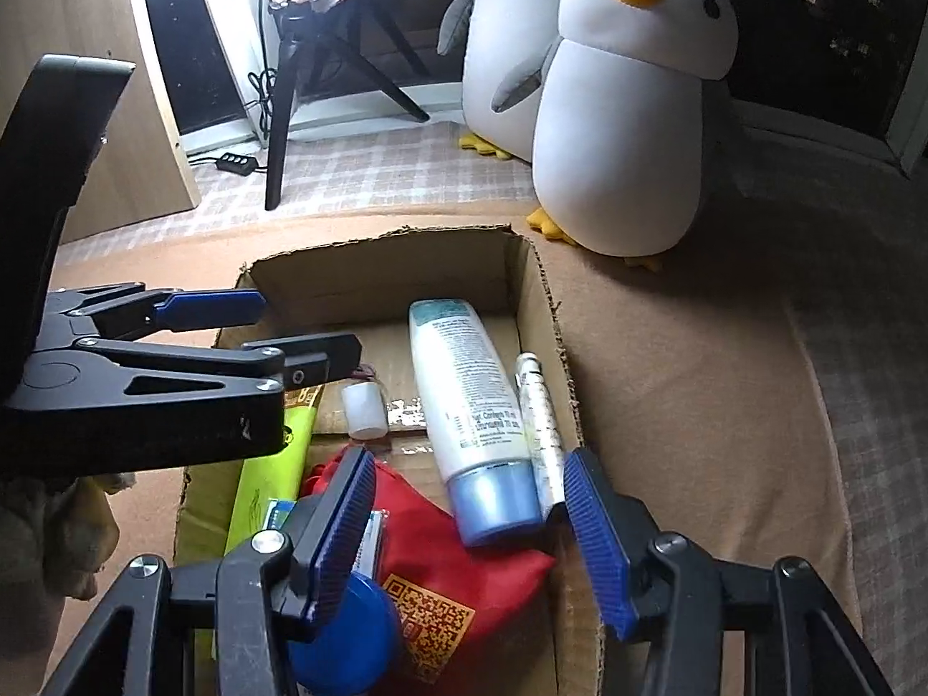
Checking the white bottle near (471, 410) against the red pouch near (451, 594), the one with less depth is the red pouch.
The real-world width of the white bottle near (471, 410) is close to 4 centimetres.
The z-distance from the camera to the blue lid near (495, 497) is 18 centimetres.
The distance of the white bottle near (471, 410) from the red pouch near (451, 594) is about 8 centimetres.
